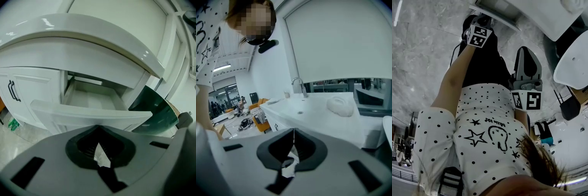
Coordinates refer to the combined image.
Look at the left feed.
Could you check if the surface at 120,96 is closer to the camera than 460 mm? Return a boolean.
true

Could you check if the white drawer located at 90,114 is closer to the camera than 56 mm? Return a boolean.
false

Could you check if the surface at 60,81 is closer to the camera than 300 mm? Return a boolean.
true

